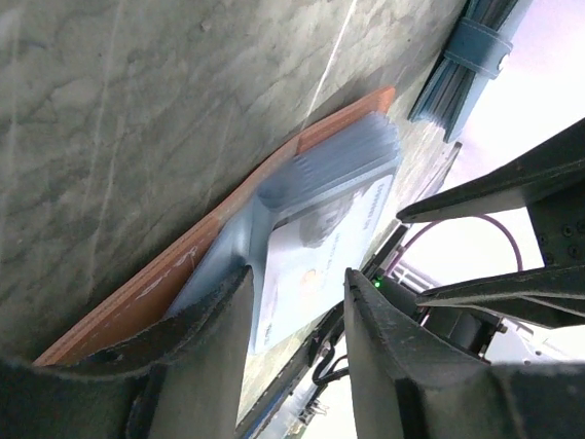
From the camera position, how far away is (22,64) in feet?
0.20

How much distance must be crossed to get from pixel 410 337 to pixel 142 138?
0.07 meters

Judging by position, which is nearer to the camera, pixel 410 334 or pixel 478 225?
pixel 410 334

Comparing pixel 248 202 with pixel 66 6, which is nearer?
pixel 66 6

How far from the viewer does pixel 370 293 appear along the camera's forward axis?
115 mm

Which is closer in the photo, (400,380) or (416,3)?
(400,380)

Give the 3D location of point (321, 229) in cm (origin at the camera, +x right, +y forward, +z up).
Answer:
(1.0, 15.4, -0.4)

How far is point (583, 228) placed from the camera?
0.627 ft

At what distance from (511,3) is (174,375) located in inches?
9.51

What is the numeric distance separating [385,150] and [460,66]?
0.412 ft

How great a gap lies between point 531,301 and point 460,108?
0.11m

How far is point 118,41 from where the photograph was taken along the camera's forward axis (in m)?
0.07

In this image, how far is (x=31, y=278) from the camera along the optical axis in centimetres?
8.3

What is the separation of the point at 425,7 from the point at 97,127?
156mm

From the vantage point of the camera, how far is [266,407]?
1.338ft

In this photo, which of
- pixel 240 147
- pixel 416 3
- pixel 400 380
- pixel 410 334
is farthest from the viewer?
pixel 416 3

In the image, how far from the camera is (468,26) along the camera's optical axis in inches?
9.12

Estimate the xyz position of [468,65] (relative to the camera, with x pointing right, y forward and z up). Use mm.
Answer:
(96, 236, 84)

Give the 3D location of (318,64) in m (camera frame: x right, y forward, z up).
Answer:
(0.008, 0.131, 0.046)

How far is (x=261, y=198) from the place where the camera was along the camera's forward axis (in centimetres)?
13.3

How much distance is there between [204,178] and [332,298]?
11.4 centimetres

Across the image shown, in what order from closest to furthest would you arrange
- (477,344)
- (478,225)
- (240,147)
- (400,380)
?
(400,380) → (240,147) → (477,344) → (478,225)

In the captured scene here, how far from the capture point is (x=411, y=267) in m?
0.80
